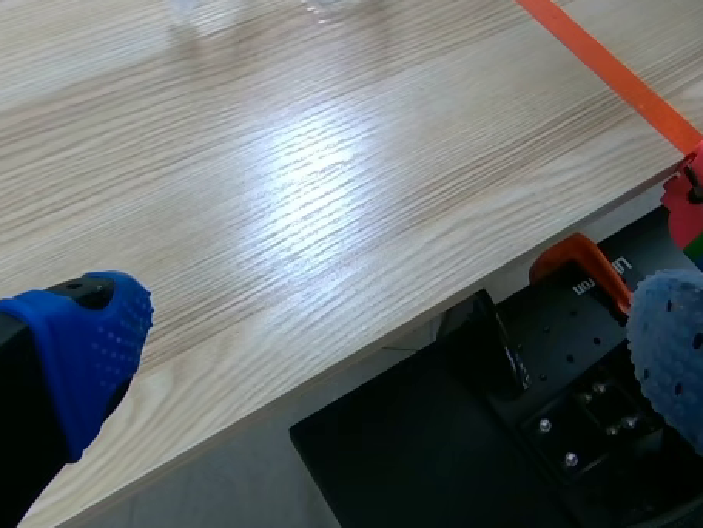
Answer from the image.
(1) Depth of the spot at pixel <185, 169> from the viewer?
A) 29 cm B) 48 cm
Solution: A
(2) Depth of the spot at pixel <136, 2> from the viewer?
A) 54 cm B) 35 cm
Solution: B
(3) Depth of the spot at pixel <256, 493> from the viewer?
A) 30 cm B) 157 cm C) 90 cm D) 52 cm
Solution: C
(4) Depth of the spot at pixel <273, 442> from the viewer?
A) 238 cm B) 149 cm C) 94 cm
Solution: C
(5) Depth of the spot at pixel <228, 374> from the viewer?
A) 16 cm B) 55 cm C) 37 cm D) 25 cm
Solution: D
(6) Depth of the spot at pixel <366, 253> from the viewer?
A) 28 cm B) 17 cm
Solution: A
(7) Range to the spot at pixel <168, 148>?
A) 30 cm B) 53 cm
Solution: A
